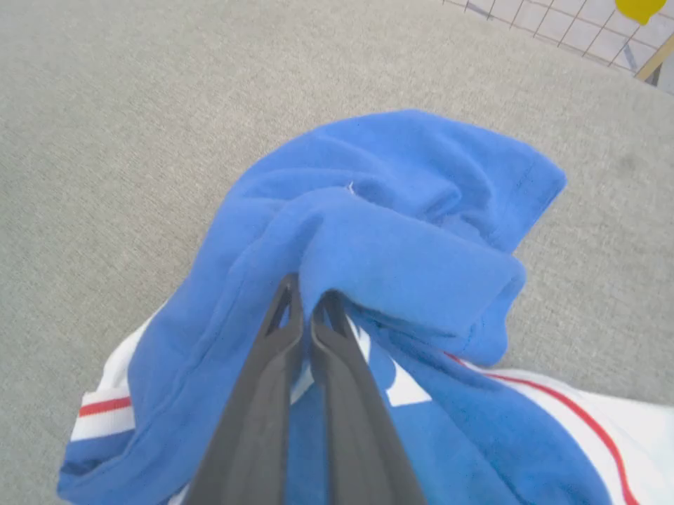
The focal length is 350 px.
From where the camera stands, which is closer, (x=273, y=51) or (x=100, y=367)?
(x=100, y=367)

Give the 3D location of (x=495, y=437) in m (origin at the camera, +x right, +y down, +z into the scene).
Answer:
(0.055, 0.065, 0.129)

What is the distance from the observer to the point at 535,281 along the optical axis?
18.5cm

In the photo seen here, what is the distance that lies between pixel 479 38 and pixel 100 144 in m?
0.279

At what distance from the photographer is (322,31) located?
260 mm

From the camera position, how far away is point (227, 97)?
0.746 feet

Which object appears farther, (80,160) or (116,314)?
(80,160)

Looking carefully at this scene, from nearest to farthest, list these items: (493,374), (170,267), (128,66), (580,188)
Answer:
(493,374), (170,267), (580,188), (128,66)

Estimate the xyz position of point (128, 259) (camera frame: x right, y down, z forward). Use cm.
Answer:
(-11.8, 0.4, 18.3)

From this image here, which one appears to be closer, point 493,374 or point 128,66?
point 493,374

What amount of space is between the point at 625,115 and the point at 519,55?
78 mm

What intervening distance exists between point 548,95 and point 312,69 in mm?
155

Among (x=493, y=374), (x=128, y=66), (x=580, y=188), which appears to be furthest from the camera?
(x=128, y=66)

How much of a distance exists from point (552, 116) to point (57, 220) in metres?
0.313

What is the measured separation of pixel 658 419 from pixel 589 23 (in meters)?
0.706

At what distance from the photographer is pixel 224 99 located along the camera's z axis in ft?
0.744

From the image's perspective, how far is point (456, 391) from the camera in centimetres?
13.7

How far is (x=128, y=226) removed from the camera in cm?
19.0

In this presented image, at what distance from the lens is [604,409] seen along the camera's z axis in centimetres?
15.8

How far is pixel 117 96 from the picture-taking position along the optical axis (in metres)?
0.230

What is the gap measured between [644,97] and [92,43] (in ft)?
1.335

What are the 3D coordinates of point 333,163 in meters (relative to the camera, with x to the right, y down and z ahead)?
(-0.002, -0.042, 0.166)

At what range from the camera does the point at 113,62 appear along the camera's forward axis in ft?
0.804
